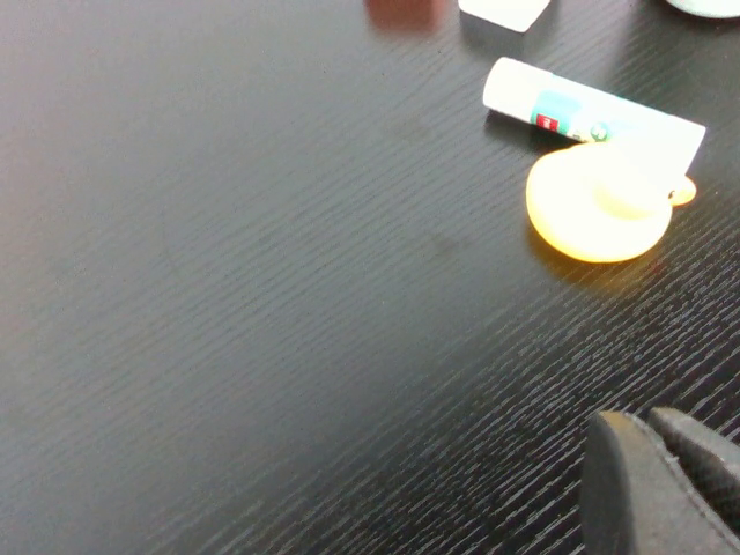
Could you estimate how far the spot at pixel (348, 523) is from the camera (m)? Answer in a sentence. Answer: The spot at pixel (348, 523) is at a depth of 0.217 metres.
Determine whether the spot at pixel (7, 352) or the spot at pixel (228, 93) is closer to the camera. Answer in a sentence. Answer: Weighing the spot at pixel (7, 352) against the spot at pixel (228, 93) for camera distance, the nearer is the spot at pixel (7, 352).
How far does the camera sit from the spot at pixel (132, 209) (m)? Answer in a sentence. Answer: The photo places the spot at pixel (132, 209) at a depth of 0.293 metres.
